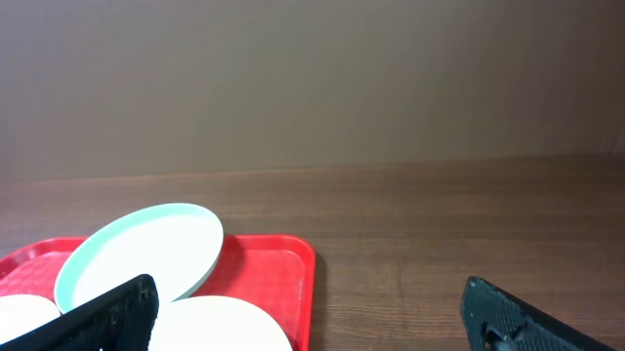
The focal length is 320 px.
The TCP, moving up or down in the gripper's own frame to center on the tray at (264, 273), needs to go 18.5 centimeters down.
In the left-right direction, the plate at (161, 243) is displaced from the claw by 19.7 centimeters to the left.
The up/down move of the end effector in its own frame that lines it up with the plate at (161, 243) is 18.5 centimeters down.
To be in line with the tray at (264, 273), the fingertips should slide 5.4 centimeters to the left.
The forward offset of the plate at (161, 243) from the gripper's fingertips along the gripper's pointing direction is 26.8 centimeters.
